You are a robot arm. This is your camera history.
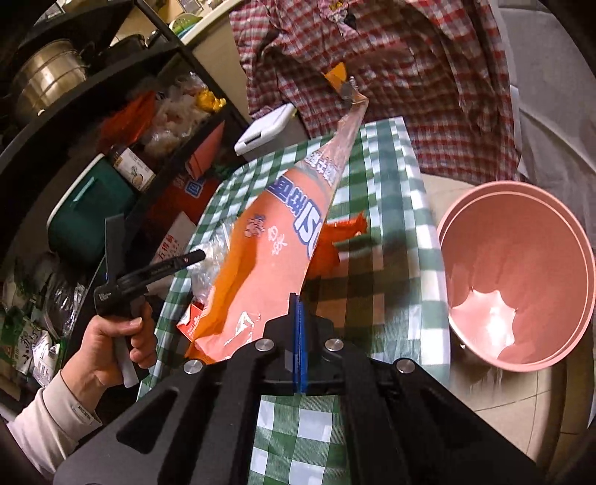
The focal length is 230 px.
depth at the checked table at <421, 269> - 19 cm
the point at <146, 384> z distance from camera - 29 cm
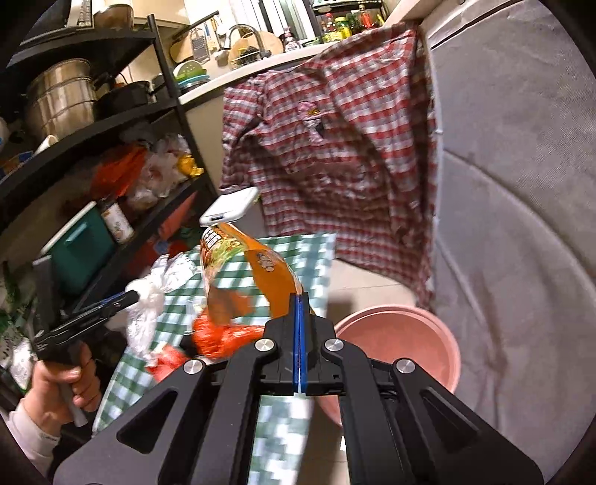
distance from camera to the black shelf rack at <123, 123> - 49 cm
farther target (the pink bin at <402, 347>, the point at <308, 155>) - the point at <308, 155>
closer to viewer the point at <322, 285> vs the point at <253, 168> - the point at <322, 285>
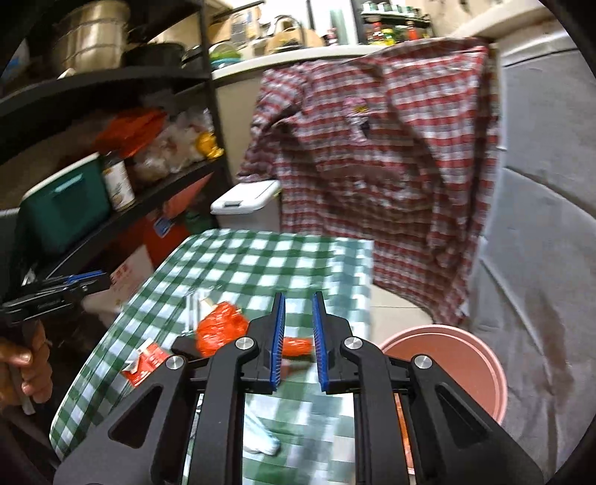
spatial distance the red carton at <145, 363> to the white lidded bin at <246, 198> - 59 cm
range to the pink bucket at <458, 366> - 30 cm
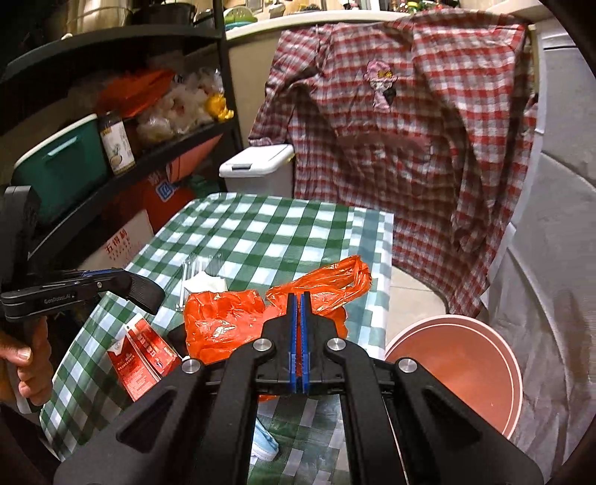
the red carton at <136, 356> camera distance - 18 cm
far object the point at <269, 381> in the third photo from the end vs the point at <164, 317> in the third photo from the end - the point at <164, 317> in the third photo from the end
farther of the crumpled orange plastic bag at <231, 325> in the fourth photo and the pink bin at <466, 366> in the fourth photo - the pink bin
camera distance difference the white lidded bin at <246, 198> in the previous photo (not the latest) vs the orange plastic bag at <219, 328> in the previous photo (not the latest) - 49 cm
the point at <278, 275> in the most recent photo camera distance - 34 cm
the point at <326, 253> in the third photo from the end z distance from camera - 53 cm
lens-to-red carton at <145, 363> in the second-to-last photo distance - 23 cm
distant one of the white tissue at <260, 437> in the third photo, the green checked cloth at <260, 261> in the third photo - the green checked cloth
